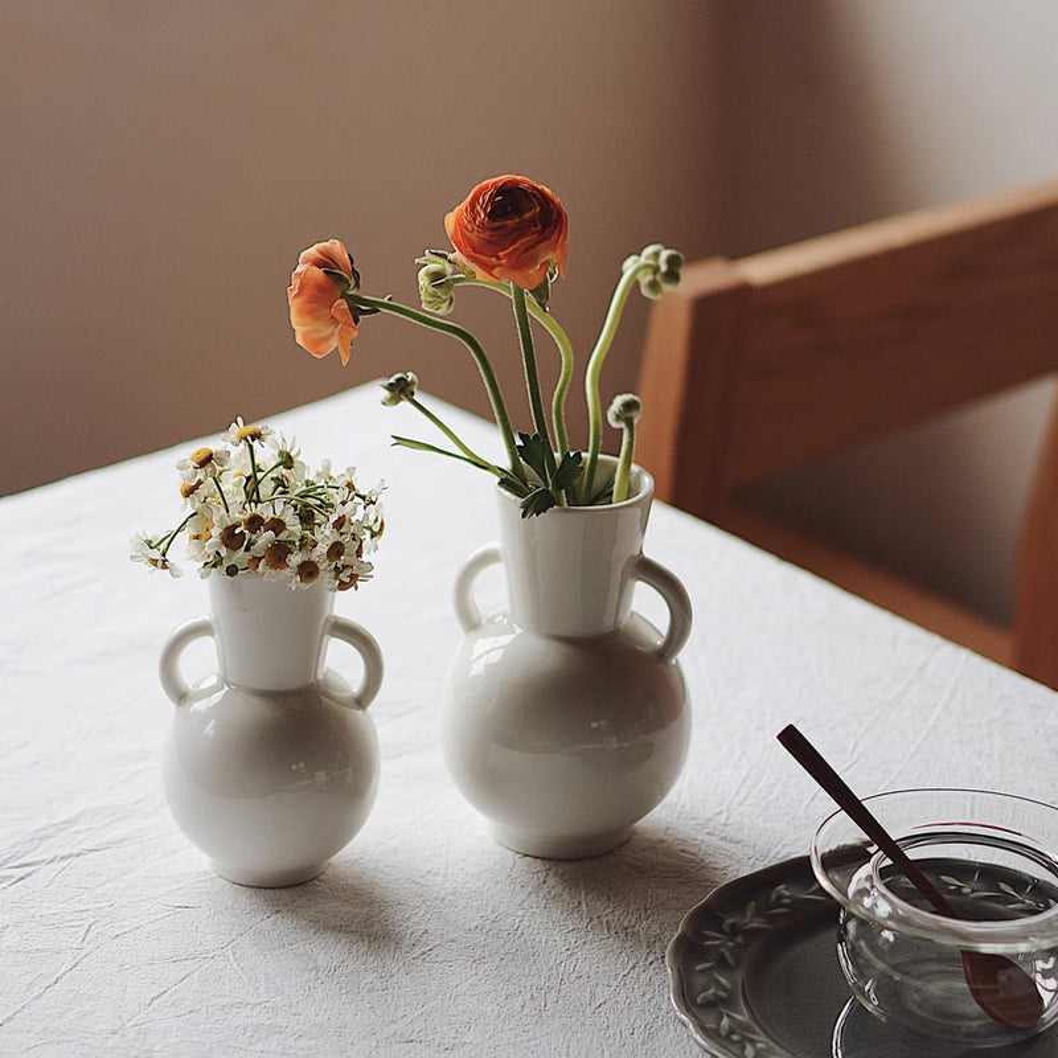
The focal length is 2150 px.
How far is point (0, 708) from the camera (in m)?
1.068
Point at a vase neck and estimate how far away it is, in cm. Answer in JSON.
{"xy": [574, 561], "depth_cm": 90.4}
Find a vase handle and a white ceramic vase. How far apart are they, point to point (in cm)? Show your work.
Vase handle: pixel (672, 602), depth ~ 92.0 cm
White ceramic vase: pixel (569, 680), depth ~ 91.1 cm
Difference in the image plane ~ 5.5 cm
Depth difference = 92.0 - 91.1 = 0.9 cm
Straight-line distance = sqrt(difference in the image plane**2 + depth difference**2) = sqrt(5.5**2 + 0.9**2) = 5.6 cm
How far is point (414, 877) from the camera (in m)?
0.941
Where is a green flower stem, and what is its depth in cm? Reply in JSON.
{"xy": [597, 369], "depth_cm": 89.0}
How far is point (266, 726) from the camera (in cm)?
89.2
